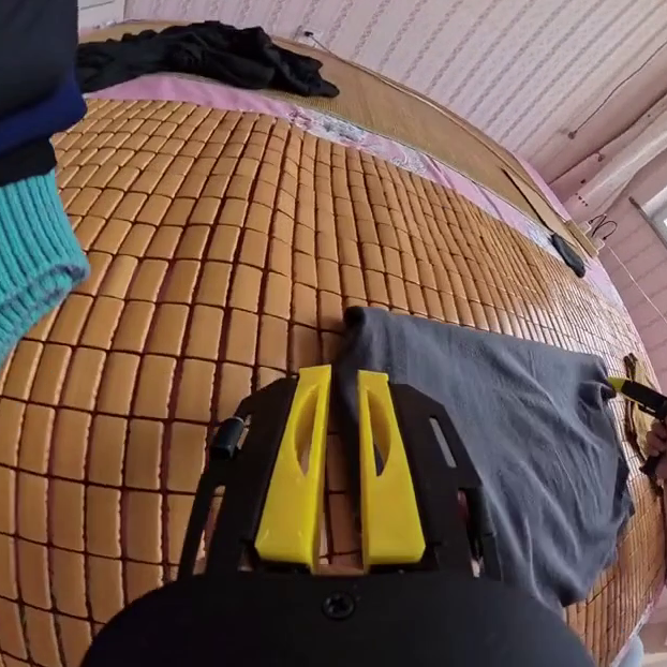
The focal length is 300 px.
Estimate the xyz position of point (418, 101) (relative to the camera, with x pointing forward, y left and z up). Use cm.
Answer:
(96.1, -31.3, 91.4)

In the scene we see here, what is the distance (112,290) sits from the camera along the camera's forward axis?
176 mm

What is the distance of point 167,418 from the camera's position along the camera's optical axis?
5.94 inches

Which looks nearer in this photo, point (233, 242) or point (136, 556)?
point (136, 556)

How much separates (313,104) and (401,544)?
67.5 cm

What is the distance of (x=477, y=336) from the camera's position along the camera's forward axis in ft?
0.962

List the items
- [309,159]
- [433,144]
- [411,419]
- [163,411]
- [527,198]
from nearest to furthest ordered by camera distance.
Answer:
[411,419] → [163,411] → [309,159] → [433,144] → [527,198]

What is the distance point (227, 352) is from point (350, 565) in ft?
0.502

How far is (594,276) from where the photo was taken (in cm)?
80.9

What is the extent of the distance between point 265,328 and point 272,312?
0.051ft

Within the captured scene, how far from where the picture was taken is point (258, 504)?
0.213 feet

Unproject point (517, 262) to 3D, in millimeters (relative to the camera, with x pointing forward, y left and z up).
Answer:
(484, -333, 138)

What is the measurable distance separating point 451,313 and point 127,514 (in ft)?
1.074

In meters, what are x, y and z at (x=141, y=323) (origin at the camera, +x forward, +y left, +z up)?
(0.173, 0.124, 0.009)

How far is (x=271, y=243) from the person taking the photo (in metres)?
0.245

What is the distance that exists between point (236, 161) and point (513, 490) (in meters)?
0.435

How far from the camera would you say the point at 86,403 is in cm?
13.6

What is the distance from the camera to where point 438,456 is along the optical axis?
0.254ft

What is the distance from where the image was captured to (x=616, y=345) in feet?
1.894

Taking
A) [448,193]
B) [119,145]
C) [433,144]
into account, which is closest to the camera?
[119,145]

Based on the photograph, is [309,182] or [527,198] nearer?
[309,182]

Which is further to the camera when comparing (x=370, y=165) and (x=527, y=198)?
(x=527, y=198)

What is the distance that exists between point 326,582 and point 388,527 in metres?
0.021
